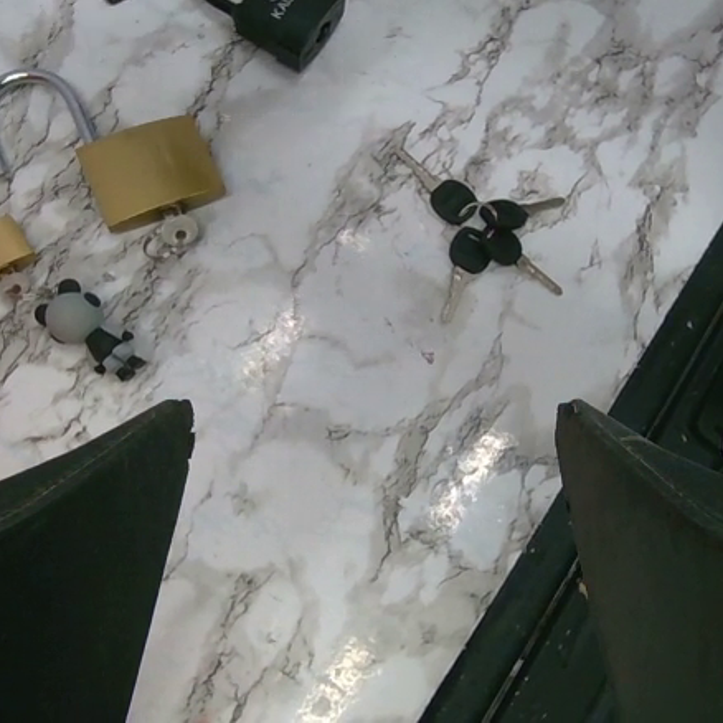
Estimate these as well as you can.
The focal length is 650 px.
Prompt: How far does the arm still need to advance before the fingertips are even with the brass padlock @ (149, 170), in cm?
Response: 21.3 cm

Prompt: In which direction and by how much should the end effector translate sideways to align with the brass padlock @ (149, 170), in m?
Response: 0.131 m left

